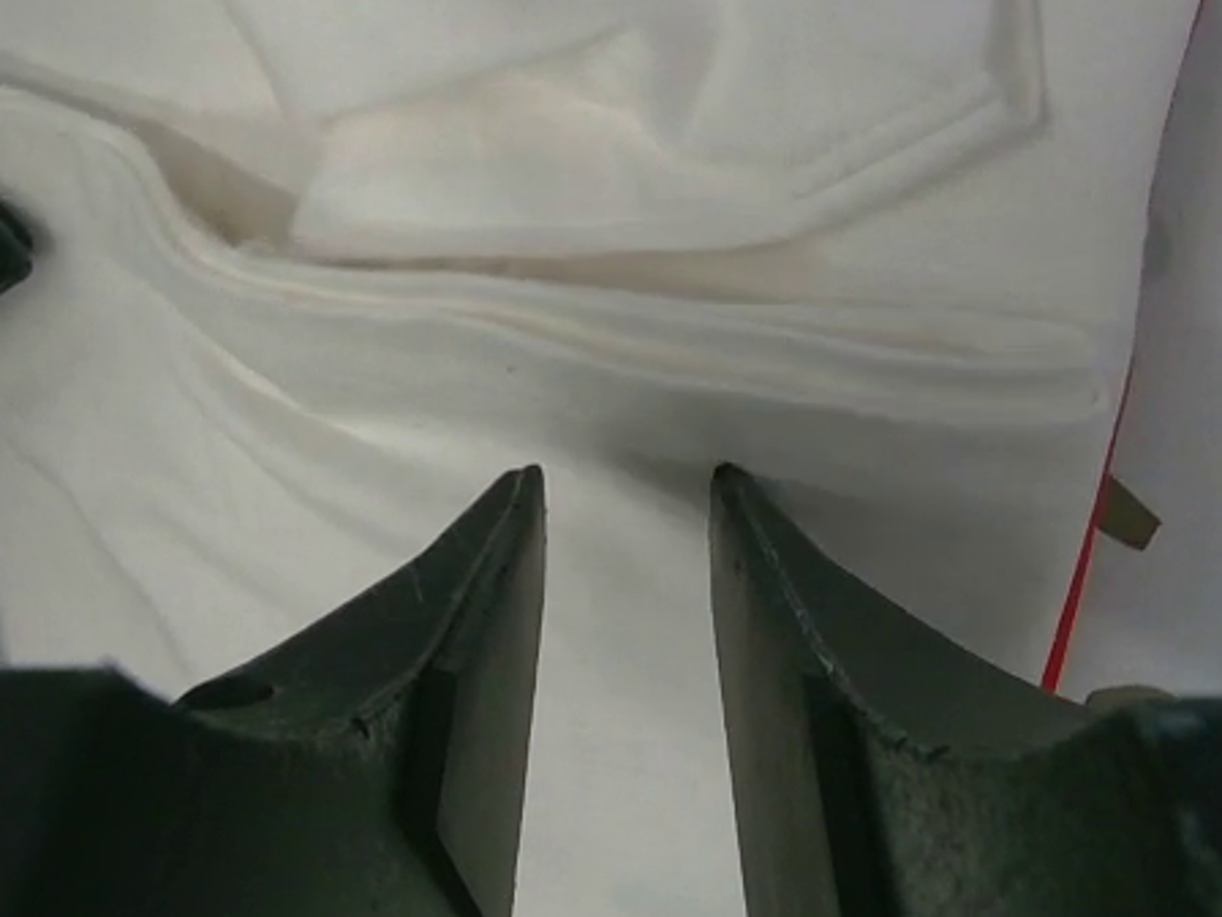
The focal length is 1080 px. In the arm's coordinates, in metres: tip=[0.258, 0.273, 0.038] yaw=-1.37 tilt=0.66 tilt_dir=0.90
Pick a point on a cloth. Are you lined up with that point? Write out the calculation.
Cloth: pixel (559, 23)
Going straight down, the gripper lands at: (665, 454)
Offset right in the image ≈ -0.015 m
Offset up in the image ≈ 0.061 m
Image right, in the arm's axes = (cos(yaw), sin(yaw)) = (cos(-1.37), sin(-1.37)) = (0.199, -0.980)
Image up, in the arm's axes = (-sin(yaw), cos(yaw)) = (0.980, 0.199)
Move = offset right · image right + offset up · image up = -0.015 · (0.199, -0.980) + 0.061 · (0.980, 0.199) = (0.057, 0.027) m
Target = tip + move = (0.258, 0.273) + (0.057, 0.027) = (0.315, 0.300) m
Distance to move = √(0.057² + 0.027²) = 0.063 m
Lined up (within 0.02 m)? 0.063 ≥ 0.02, so no
